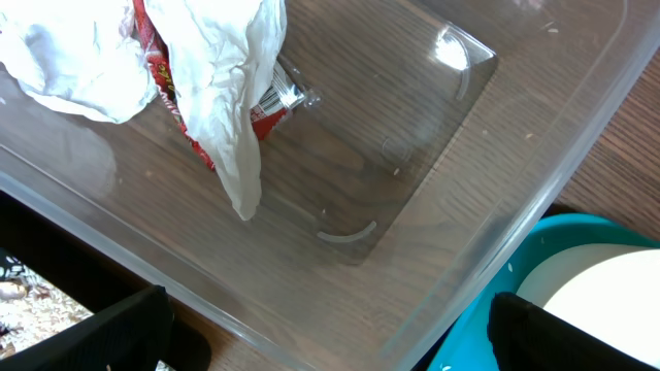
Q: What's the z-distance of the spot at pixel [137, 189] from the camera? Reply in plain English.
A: Along the camera's viewing axis, the spot at pixel [137, 189] is 22.2 centimetres out.
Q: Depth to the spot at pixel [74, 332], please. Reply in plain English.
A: The distance from the camera to the spot at pixel [74, 332] comes out to 6.5 centimetres.
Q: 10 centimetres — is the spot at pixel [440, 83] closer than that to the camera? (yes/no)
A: No.
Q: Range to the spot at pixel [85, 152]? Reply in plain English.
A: The camera is separated from the spot at pixel [85, 152] by 21.9 centimetres.
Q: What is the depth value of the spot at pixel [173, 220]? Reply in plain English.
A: Relative to the camera, the spot at pixel [173, 220] sits at a depth of 22.4 centimetres.
